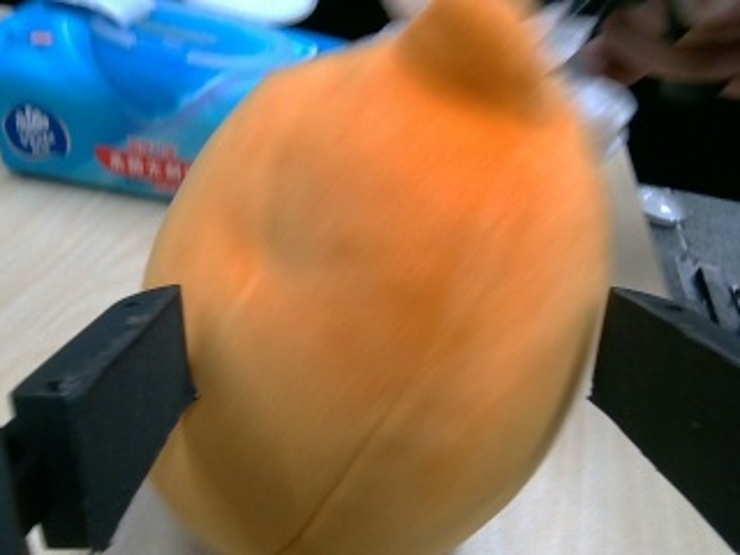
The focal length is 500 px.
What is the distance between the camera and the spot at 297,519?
around 0.087 m
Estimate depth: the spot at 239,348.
around 0.087 m
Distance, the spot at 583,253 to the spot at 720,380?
around 0.028 m
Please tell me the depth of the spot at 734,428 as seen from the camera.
around 0.070 m
